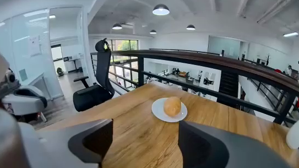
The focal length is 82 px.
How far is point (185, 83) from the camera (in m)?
0.59
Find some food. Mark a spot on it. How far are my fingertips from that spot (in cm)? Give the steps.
Where the fingertips would meet: at (140, 119), depth ~ 10.7 cm
Food: at (173, 105), depth ~ 30.4 cm
Forward = object depth - fingertip depth = 30.4 - 10.7 = 19.7 cm
Right of the fingertips ~ 11.4 cm
Down from the fingertips ~ 4.5 cm
Distance = sqrt(forward**2 + right**2 + down**2) = sqrt(19.7**2 + 11.4**2 + 4.5**2) = 23.2 cm
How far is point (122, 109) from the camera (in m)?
0.36
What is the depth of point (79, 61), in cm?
407.0
